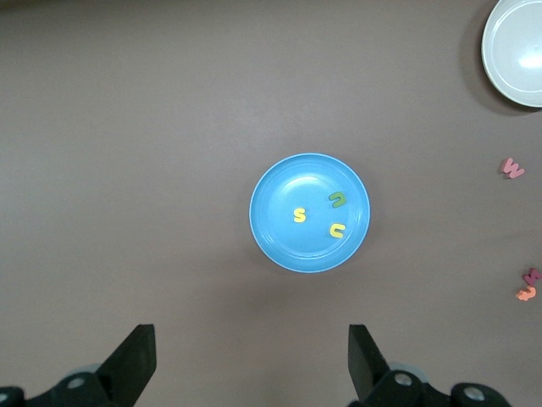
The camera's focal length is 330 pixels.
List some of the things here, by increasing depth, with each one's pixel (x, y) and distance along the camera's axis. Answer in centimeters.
- white plate: [511, 48], 52.3 cm
- yellow letter: [300, 217], 55.1 cm
- yellow letter: [333, 230], 55.3 cm
- blue plate: [309, 213], 55.4 cm

